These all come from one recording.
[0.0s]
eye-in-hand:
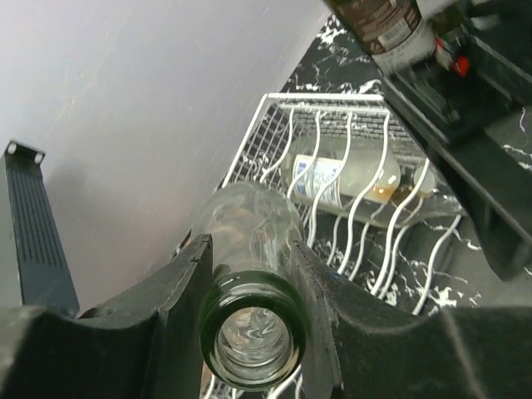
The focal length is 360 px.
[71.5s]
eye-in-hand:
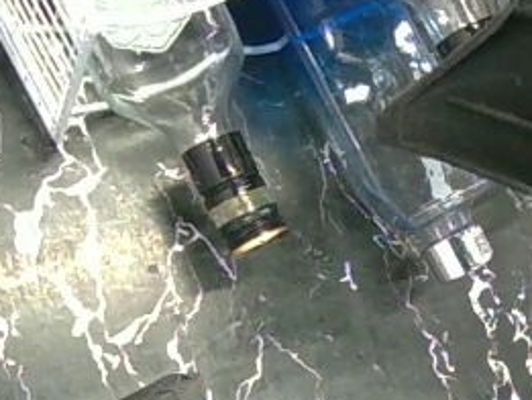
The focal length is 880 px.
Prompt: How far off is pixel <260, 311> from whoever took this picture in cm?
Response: 46.8

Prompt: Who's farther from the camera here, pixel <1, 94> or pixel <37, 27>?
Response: pixel <1, 94>

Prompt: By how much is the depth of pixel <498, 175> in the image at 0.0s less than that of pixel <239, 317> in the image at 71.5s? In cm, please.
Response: 31.7

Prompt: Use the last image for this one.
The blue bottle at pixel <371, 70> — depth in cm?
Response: 43.6

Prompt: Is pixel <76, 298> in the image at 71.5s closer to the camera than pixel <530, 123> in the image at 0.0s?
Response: No.

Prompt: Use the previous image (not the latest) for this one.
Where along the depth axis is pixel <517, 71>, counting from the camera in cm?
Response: 14.6

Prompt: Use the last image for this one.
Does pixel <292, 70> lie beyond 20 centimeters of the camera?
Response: Yes.

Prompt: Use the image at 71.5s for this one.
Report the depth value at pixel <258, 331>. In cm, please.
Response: 46.6

